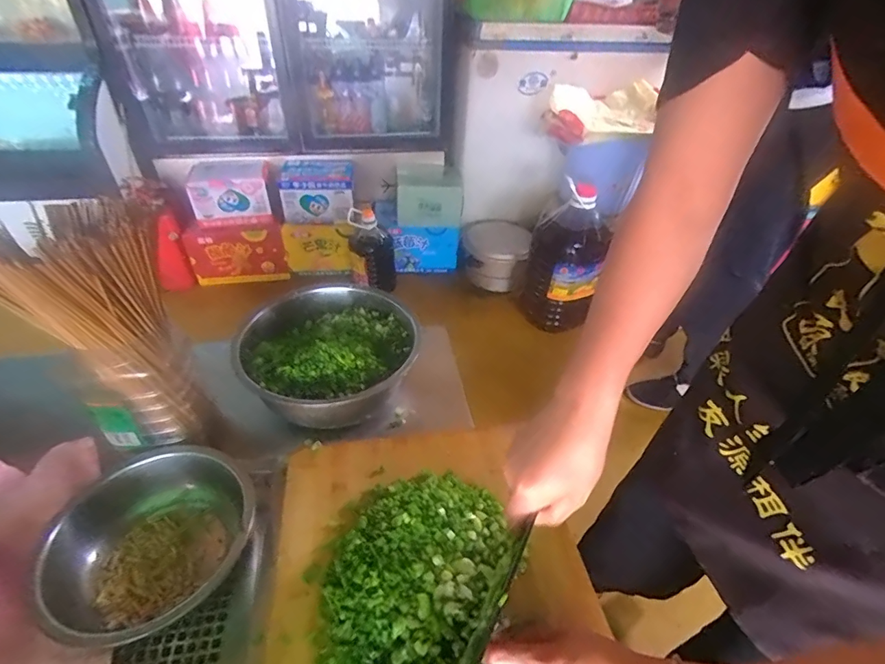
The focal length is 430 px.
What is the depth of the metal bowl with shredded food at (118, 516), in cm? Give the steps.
Endpoints: (41, 629), (244, 472)
True span ≈ 26.0 cm
Span in the image = √((244 - 41)² + (629 - 472)²) = 257 px
Depth = focal length · true span / span in the image = 430 · 26.0 / 257 = 43.5 cm
